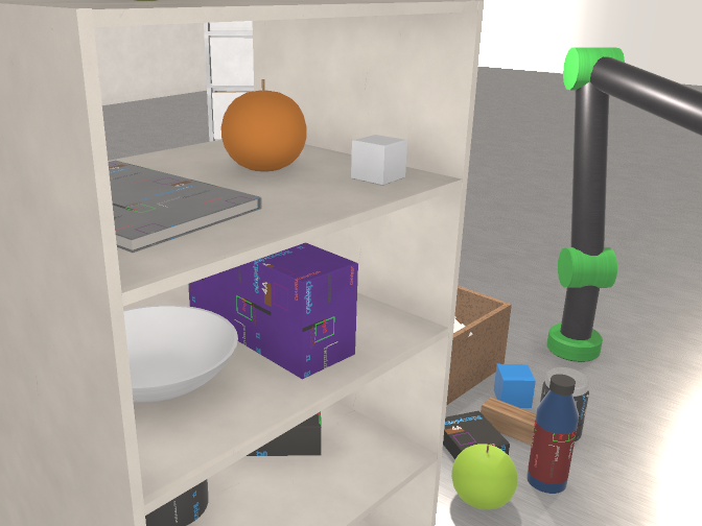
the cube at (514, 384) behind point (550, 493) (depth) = 16.8 cm
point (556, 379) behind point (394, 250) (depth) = 18.8 cm
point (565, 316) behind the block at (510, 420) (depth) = 22.8 cm
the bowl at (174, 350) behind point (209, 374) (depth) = 8.3 cm
